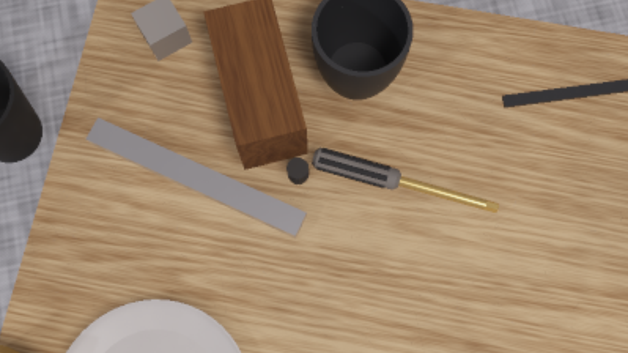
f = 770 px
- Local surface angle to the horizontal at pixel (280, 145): 90 degrees
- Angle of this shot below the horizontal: 76 degrees
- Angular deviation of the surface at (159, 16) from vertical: 90 degrees
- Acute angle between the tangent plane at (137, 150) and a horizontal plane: 1 degree
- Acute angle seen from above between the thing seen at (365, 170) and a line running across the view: 16 degrees
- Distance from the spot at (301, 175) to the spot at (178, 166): 3.9 inches
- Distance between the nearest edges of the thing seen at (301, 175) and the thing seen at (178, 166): 0.8 inches
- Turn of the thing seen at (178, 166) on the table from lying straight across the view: 25 degrees
